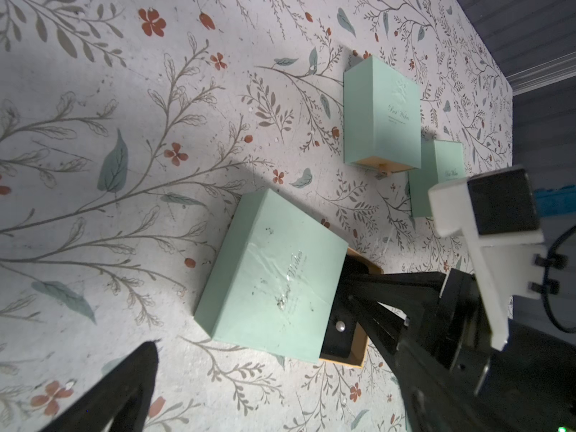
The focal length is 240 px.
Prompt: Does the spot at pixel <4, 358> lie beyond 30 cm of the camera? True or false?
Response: false

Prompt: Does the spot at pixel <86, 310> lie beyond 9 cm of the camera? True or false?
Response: true

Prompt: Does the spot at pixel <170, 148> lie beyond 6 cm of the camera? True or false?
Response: true

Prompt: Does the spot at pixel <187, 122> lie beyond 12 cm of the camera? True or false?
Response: true

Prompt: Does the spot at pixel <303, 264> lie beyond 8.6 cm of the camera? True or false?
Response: true

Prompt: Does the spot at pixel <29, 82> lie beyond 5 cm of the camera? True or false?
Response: true

